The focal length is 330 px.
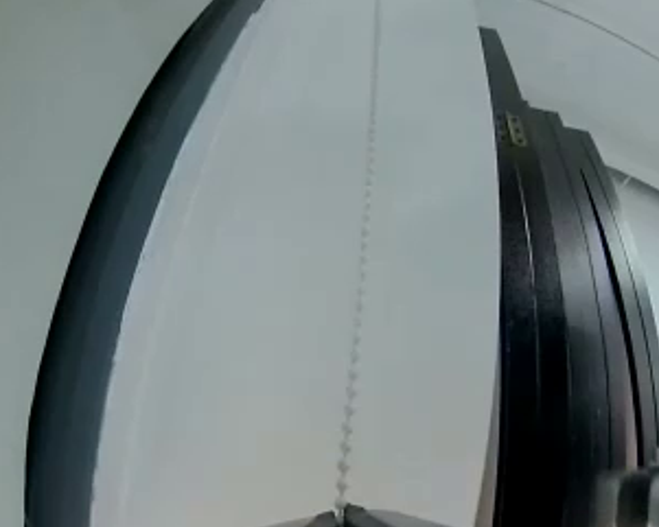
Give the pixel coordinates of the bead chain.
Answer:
(351, 377)

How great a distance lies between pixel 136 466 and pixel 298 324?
0.434ft

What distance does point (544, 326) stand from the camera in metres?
0.263

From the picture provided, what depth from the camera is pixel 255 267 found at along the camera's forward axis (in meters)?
0.209

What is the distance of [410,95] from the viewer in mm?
280

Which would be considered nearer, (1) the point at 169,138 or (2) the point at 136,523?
(2) the point at 136,523

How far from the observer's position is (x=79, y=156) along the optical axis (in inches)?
7.39

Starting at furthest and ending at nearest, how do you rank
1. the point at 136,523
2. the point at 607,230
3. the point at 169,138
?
1. the point at 607,230
2. the point at 169,138
3. the point at 136,523

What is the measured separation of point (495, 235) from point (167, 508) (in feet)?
0.909

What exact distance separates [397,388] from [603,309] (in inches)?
15.83

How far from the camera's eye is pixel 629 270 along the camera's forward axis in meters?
0.414

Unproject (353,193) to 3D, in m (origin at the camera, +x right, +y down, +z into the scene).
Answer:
(0.016, -0.048, 0.234)

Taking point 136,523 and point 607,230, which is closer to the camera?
point 136,523

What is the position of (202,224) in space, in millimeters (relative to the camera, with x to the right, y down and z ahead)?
(-86, -29, 224)

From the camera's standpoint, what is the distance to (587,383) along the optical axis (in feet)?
1.115

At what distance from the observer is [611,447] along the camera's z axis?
0.996 ft

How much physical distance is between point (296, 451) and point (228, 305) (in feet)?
0.318

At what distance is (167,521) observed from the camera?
0.459ft
